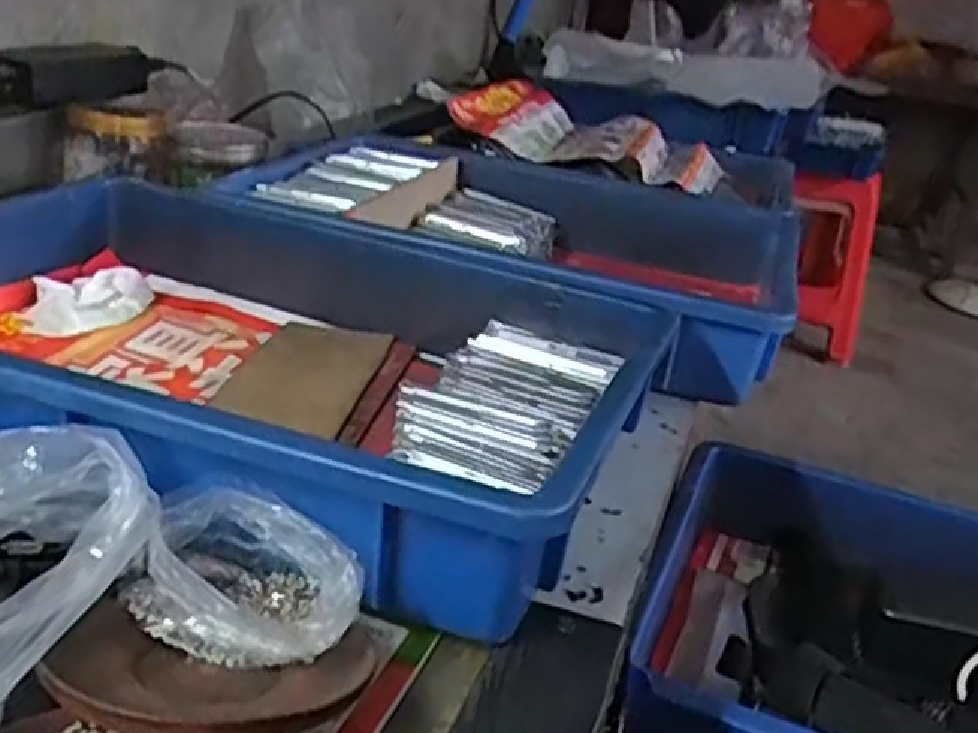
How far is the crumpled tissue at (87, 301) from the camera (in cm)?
61.4
